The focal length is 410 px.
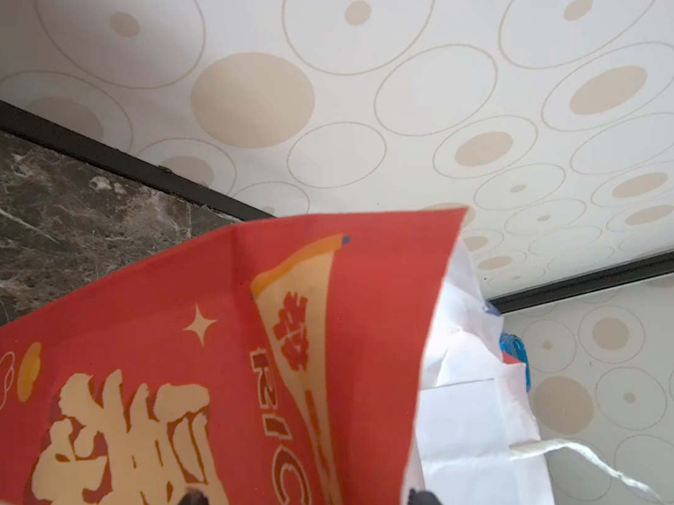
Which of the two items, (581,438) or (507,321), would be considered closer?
(581,438)

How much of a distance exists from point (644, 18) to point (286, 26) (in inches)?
10.49

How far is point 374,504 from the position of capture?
89 millimetres

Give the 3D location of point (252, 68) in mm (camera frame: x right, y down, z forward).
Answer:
(-67, -133, 327)

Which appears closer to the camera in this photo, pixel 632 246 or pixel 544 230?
pixel 544 230

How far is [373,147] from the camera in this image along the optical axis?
1.429 feet

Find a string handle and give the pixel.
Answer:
(620, 480)

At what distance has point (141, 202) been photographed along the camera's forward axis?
13.78 inches

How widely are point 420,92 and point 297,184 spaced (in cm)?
16.2

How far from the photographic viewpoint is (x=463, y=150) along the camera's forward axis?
0.462 m

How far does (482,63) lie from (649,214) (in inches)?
18.10

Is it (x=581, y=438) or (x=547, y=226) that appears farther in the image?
(x=581, y=438)

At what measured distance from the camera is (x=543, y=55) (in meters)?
0.357

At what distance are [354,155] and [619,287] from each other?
0.683 meters

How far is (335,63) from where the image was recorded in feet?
1.104

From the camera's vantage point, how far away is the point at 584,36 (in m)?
0.345

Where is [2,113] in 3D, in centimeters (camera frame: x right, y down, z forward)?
(-24.9, -9.7, 29.6)

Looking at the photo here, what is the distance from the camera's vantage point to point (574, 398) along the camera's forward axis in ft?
2.762
